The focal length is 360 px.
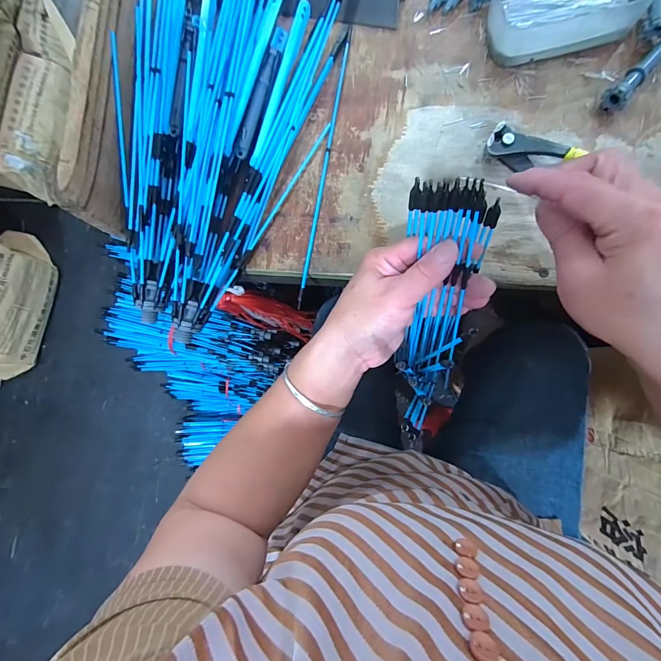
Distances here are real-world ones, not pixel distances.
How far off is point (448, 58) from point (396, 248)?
0.21 meters

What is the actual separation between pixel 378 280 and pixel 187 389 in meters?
0.88

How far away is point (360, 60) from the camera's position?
34.0 cm

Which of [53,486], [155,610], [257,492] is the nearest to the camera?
[155,610]

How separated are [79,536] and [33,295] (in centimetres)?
87.7

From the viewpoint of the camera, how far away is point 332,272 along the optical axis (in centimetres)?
32.0

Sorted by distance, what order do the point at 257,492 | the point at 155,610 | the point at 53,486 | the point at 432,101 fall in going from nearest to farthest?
the point at 155,610 → the point at 257,492 → the point at 432,101 → the point at 53,486

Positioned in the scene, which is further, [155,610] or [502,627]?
[155,610]

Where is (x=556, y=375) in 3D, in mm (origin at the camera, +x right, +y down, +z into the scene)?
(257, 51, 392)

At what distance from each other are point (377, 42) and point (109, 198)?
28.4 cm

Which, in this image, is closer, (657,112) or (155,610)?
(155,610)

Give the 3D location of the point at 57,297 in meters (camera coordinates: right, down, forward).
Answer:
(-0.972, -0.119, 1.331)

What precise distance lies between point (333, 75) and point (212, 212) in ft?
0.57

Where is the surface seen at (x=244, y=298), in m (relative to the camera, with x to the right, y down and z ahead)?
(-0.111, -0.042, 0.472)

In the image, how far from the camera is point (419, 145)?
32.2 cm

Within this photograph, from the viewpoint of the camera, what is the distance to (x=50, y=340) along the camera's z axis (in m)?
1.34

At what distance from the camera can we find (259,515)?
28.0 cm

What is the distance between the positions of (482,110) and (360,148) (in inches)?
4.41

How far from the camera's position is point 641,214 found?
163 millimetres

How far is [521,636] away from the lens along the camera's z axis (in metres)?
0.15

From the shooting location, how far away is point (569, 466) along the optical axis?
1.246 ft

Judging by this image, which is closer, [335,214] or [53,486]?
[335,214]

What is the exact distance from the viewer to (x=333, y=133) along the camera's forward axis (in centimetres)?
33.4
